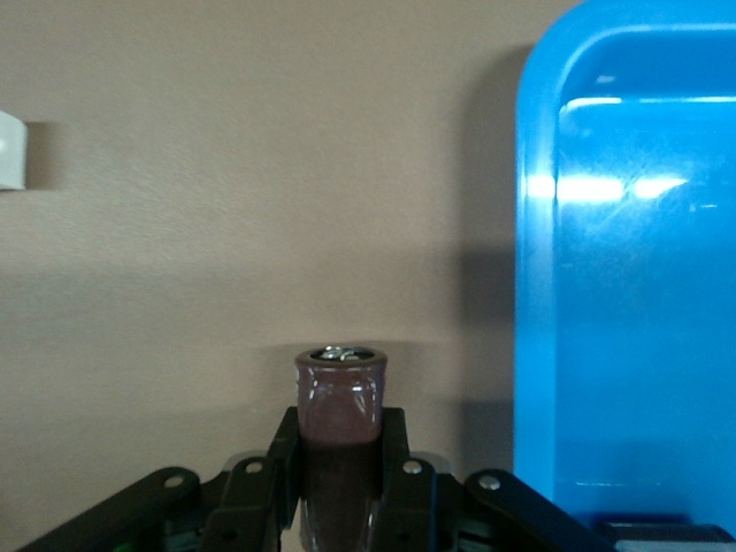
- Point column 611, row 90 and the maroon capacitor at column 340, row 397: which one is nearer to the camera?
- The maroon capacitor at column 340, row 397 is closer.
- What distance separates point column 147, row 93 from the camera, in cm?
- Roughly 16.6 centimetres.
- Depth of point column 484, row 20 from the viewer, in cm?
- Estimated at 16.7 centimetres.
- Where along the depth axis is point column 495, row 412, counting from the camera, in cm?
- Its depth is about 18.1 centimetres.
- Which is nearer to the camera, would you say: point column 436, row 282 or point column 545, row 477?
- I'd say point column 545, row 477.
